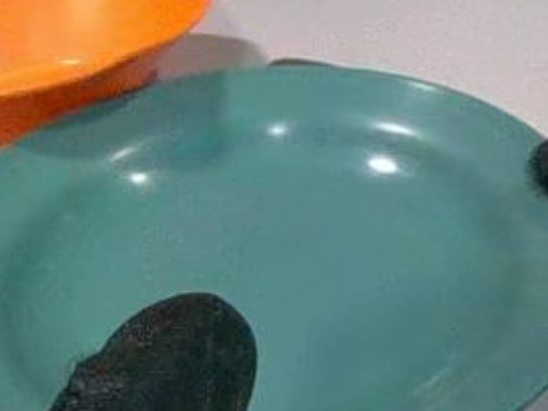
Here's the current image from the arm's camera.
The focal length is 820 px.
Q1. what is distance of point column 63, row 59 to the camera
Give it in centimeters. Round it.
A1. roughly 45 cm

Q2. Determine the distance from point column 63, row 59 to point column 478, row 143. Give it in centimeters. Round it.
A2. roughly 23 cm

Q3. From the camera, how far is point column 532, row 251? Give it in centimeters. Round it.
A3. roughly 28 cm

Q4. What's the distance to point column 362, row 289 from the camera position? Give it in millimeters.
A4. roughly 287 mm

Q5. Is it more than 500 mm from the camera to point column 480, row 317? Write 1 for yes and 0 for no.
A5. 0

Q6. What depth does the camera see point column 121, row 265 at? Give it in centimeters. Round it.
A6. roughly 31 cm

